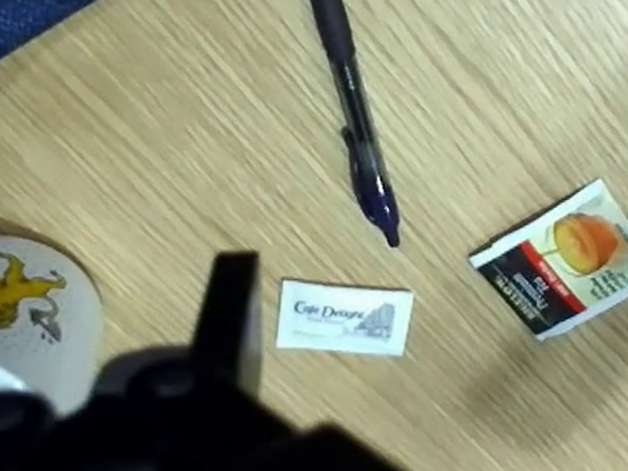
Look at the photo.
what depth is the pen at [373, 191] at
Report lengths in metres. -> Approx. 0.386 m.
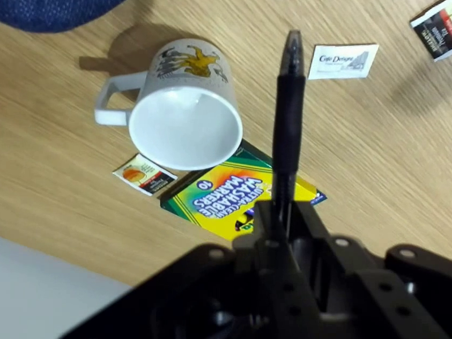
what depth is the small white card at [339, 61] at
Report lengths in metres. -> Approx. 0.367 m.
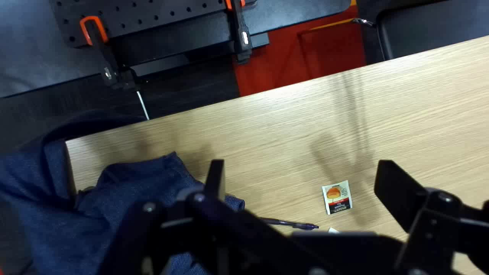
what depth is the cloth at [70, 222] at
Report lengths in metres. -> Approx. 0.469 m.
